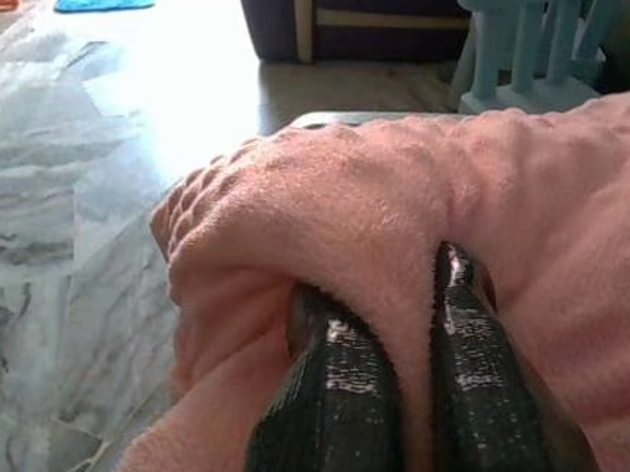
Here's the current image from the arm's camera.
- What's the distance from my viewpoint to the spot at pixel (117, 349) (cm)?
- The spot at pixel (117, 349) is at a depth of 110.3 centimeters.
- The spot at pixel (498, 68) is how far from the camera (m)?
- From the viewpoint of this photo, the spot at pixel (498, 68) is 1.170 meters away.
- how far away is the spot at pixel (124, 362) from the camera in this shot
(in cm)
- In this image, the depth of the spot at pixel (124, 362) is roughly 108.3 centimeters.
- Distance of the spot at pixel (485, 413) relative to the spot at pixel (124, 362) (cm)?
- A straight line from the spot at pixel (124, 362) to the spot at pixel (485, 413) would be 110.2 centimeters long.
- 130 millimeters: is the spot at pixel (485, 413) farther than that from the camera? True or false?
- False
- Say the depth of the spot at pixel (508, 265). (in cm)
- In this image, the depth of the spot at pixel (508, 265) is roughly 11.2 centimeters.
